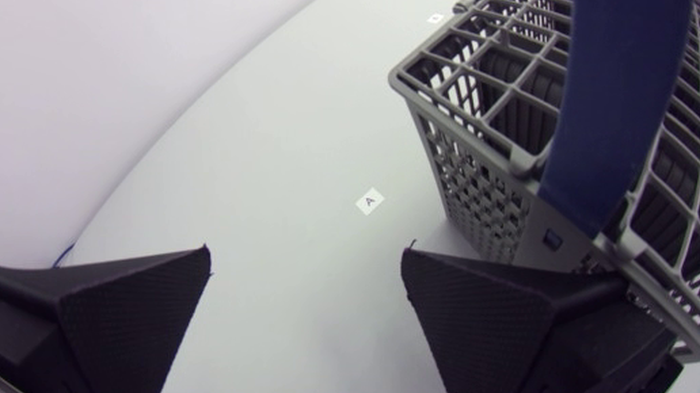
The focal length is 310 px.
Figure out whether the spot at pixel column 282, row 275 or the spot at pixel column 59, row 111 is nearer the camera. Tell me briefly.
Going with the spot at pixel column 282, row 275.

Estimate how far from the lens the spot at pixel column 204, row 132 is. Tell me briefly.
Looks like 37.7cm.

Depth check: which is nearer the camera, the spot at pixel column 394, row 371 or the spot at pixel column 92, row 61? Answer in a sentence.
That's the spot at pixel column 394, row 371.

Give me the direct distance from the spot at pixel column 59, row 111 to the spot at pixel column 204, row 132. Answer in a sentence.
I'd say 26.7cm.

